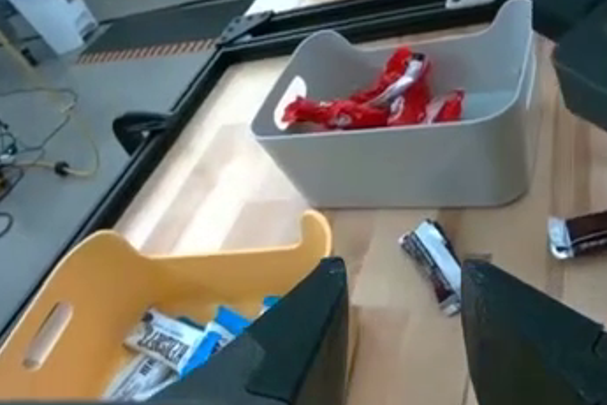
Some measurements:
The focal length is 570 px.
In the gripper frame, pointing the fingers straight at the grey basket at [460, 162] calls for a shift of 56 mm to the right and 55 mm down.
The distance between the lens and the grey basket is 358 mm.
